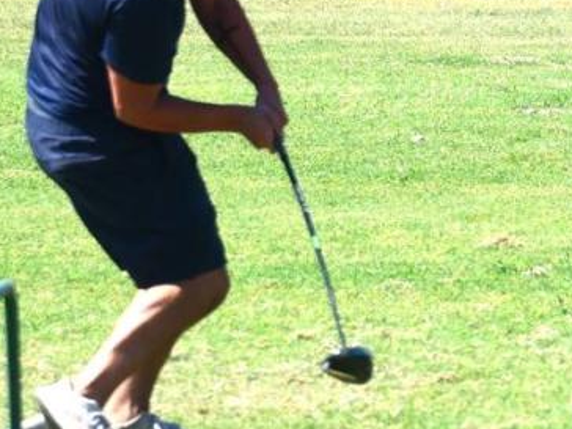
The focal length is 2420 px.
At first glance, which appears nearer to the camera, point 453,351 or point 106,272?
point 453,351

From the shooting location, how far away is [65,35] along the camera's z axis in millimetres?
7367

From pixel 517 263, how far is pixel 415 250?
61 centimetres

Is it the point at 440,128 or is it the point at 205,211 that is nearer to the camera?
the point at 205,211

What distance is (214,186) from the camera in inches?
539

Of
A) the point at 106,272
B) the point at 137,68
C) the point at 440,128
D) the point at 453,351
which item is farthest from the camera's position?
the point at 440,128

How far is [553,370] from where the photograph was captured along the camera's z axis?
8859 mm

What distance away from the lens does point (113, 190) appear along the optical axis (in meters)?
7.42

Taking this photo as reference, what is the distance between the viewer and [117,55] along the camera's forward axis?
7175 mm

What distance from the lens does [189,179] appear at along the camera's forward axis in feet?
24.7

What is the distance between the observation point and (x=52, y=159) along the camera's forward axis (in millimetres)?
7466

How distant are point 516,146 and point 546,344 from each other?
5843 millimetres

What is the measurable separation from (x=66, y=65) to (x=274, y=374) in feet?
6.26

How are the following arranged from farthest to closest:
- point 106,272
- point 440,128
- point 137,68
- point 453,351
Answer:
1. point 440,128
2. point 106,272
3. point 453,351
4. point 137,68

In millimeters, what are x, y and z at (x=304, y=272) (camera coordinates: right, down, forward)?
(82, 263, 10974)

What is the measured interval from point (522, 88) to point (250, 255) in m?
6.47

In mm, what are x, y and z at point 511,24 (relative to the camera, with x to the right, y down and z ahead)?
(2092, -1768, 22367)

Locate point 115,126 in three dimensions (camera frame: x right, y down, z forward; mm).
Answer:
(-517, -268, 7407)

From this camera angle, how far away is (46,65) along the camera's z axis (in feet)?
24.6

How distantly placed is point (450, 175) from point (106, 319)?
14.7 ft

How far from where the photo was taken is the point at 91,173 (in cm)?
741

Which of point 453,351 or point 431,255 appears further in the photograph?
point 431,255

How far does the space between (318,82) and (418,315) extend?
810cm
